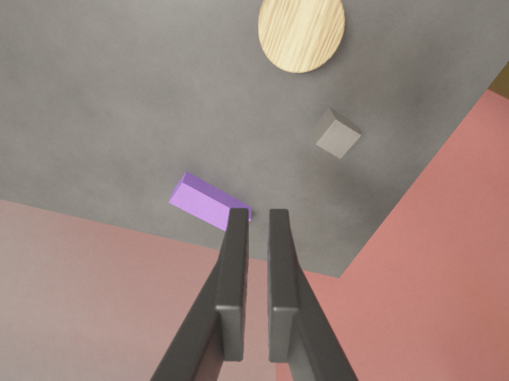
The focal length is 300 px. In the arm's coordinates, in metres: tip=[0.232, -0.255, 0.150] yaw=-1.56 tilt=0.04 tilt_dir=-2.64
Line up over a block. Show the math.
Block: at (335, 133)
Going straight down, the gripper lands at: (257, 90)
Error right in the image ~ 0.063 m
Error up in the image ~ -0.025 m
Image right, in the arm's axes = (cos(yaw), sin(yaw)) = (cos(-1.56), sin(-1.56)) = (0.011, -1.000)
Image up, in the arm's axes = (-sin(yaw), cos(yaw)) = (1.000, 0.011)
Move = error right * image right + error up * image up = 0.063 * (0.011, -1.000) + (-0.025) * (1.000, 0.011) = (-0.024, -0.063) m
Target = tip + move = (0.232, -0.255) + (-0.024, -0.063) = (0.208, -0.318) m
Distance to move = sqrt((-0.024)**2 + (-0.063)**2) = 0.067 m
Lined up to begin with (within 0.02 m)? 0.067 >= 0.02, so no
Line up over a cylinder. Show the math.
Cylinder: at (301, 32)
Going straight down, the gripper lands at: (257, 90)
Error right in the image ~ 0.028 m
Error up in the image ~ 0.048 m
Image right, in the arm's axes = (cos(yaw), sin(yaw)) = (cos(-1.56), sin(-1.56)) = (0.011, -1.000)
Image up, in the arm's axes = (-sin(yaw), cos(yaw)) = (1.000, 0.011)
Move = error right * image right + error up * image up = 0.028 * (0.011, -1.000) + 0.048 * (1.000, 0.011) = (0.048, -0.027) m
Target = tip + move = (0.232, -0.255) + (0.048, -0.027) = (0.280, -0.282) m
Distance to move = sqrt(0.048**2 + (-0.027)**2) = 0.055 m
Lined up to begin with (within 0.02 m)? 0.055 >= 0.02, so no
